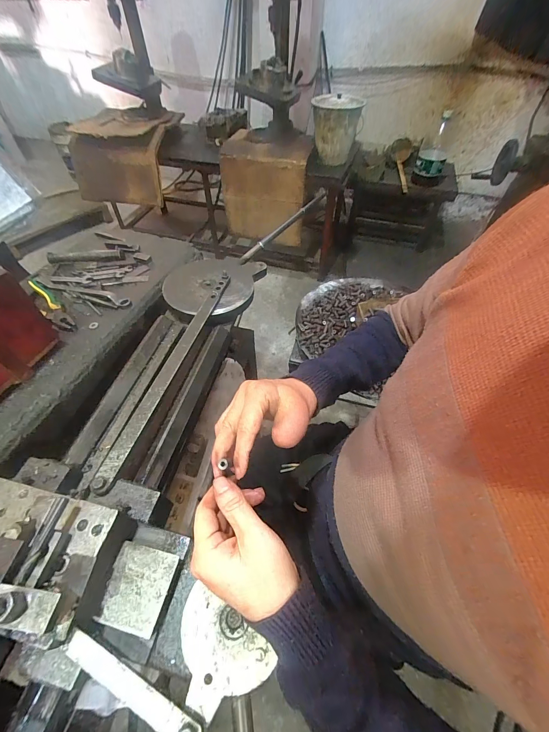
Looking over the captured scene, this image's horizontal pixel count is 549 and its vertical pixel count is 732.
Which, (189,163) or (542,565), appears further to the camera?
(189,163)

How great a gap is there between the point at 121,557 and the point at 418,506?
309mm

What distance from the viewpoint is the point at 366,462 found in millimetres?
313

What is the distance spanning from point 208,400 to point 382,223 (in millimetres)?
2187

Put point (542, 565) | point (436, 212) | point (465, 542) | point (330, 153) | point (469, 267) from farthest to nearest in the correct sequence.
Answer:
point (436, 212) > point (330, 153) > point (469, 267) > point (465, 542) > point (542, 565)

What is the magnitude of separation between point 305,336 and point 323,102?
1.266m

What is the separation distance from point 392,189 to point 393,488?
8.028 ft

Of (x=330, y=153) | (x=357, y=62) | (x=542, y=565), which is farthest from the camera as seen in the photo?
(x=357, y=62)

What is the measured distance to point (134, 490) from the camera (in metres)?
0.381

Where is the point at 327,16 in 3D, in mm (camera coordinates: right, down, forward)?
(327, -2144, 1823)

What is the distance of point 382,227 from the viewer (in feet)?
7.296

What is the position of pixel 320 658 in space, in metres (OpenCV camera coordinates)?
(0.030, 0.189, 0.193)

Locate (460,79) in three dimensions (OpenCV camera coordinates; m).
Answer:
(1.142, -1.756, 1.825)

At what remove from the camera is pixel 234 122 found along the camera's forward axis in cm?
193.1

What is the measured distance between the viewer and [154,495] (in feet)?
1.237

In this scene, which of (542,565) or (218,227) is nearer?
(542,565)

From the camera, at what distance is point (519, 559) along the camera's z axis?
15.6cm

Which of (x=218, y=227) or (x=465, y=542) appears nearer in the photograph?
(x=465, y=542)

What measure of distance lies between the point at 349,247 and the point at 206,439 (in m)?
2.128

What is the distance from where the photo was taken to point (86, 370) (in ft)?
1.829

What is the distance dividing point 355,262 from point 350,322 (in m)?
1.696

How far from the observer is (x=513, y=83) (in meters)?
1.777

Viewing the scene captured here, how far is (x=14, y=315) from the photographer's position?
48.5cm
